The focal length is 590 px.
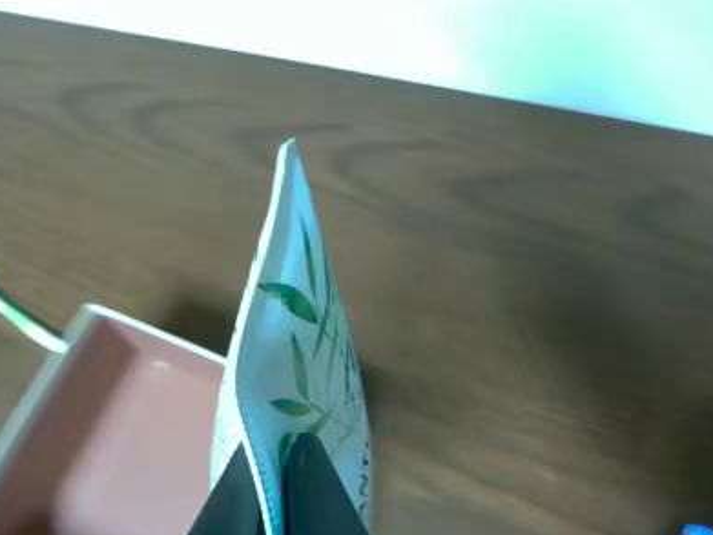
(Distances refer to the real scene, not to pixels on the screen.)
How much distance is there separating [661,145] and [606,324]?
0.169 metres

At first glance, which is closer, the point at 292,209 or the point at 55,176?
the point at 292,209

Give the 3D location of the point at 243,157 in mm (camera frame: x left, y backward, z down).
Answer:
(103, -524, -99)

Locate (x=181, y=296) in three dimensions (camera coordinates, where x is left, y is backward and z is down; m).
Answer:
(0.142, -0.466, 0.024)

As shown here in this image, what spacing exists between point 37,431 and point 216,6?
15.61 inches

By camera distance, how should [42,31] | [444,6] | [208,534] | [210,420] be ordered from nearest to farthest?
1. [208,534]
2. [210,420]
3. [444,6]
4. [42,31]

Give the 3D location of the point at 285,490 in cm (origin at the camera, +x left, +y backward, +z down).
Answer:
(1.0, -7.8, 2.9)

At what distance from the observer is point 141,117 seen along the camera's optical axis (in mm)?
548

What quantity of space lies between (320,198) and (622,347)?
9.97 inches

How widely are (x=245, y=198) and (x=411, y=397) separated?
21.7cm

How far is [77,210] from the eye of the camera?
50.3cm

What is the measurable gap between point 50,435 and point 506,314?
0.331 meters

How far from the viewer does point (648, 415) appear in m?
0.425

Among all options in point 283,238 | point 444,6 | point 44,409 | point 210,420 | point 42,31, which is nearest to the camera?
point 283,238

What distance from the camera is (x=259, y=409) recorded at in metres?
0.084

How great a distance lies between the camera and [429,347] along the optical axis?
1.465 ft

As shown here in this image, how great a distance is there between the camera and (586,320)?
1.490ft

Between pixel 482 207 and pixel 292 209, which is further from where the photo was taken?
pixel 482 207

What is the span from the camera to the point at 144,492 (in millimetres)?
399

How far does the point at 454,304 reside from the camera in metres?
0.461

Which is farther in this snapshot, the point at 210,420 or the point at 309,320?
the point at 210,420

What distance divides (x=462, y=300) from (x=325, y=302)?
0.370 metres

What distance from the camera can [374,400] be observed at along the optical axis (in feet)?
1.409
